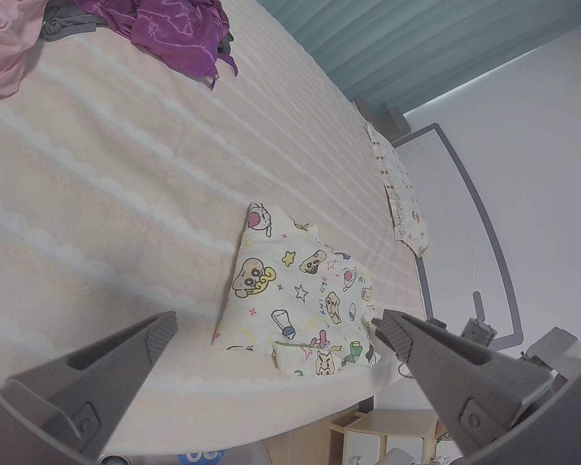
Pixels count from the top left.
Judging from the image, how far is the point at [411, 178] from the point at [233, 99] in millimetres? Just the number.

1374

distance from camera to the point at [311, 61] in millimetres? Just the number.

928

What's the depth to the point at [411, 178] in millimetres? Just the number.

1357

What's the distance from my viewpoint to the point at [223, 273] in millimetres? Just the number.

249

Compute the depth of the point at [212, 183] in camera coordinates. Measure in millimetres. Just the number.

271

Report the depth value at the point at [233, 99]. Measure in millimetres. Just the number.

351

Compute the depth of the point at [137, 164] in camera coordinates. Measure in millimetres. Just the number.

197

